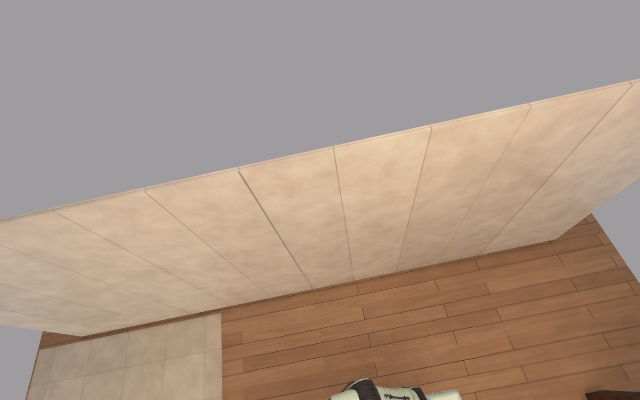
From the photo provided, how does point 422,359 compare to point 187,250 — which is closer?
point 187,250

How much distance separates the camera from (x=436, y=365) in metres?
2.080

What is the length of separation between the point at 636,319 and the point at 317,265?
2093mm

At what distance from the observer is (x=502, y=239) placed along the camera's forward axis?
2.154m

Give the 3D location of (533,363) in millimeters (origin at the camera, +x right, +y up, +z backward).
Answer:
(1351, -1035, -2016)

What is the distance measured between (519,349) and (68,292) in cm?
269.1

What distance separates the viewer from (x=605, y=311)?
2.101 meters

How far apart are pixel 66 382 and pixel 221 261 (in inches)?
71.08

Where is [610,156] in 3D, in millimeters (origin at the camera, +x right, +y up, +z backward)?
(1266, 190, -1388)

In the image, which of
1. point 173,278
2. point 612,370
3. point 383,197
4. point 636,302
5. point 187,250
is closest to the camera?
point 383,197

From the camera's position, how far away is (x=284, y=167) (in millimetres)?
1067

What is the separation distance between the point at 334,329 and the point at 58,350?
213.9 cm

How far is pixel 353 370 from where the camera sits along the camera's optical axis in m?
2.129

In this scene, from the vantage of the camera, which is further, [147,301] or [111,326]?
[111,326]

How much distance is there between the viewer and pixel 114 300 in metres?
1.908

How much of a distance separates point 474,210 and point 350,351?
126.9 cm

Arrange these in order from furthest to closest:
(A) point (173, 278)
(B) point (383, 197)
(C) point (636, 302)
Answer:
(C) point (636, 302) > (A) point (173, 278) > (B) point (383, 197)

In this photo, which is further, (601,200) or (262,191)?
(601,200)

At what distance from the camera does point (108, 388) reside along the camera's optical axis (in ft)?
7.456

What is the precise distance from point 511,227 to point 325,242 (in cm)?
119.5

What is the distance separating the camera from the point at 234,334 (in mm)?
2344

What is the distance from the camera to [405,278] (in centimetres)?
237.6

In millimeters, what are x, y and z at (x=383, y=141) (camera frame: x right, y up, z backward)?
(207, 190, -1036)
